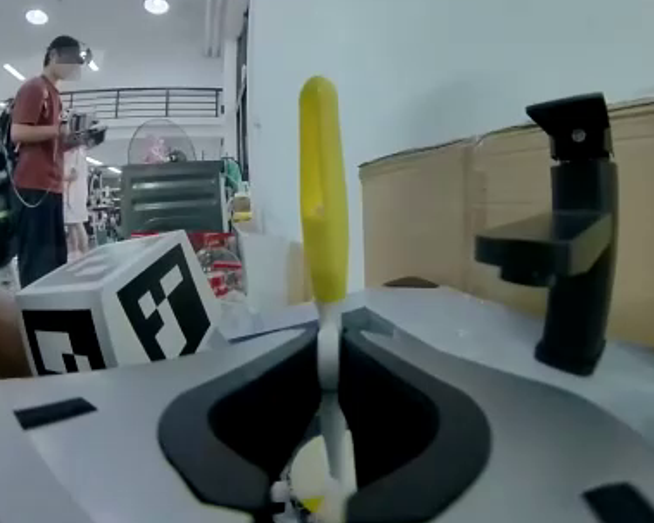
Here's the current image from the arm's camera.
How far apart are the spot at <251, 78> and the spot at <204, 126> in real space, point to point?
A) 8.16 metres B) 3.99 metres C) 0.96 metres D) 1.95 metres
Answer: B
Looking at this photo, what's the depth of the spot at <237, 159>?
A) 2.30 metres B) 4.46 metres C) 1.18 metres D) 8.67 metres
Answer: B
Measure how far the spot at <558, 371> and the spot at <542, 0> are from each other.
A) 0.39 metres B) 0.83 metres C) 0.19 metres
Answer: A
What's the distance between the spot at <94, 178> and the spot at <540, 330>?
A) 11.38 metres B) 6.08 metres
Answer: B
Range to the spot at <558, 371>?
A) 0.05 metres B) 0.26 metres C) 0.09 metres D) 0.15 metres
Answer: D
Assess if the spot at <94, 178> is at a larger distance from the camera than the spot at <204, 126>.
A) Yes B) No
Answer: B
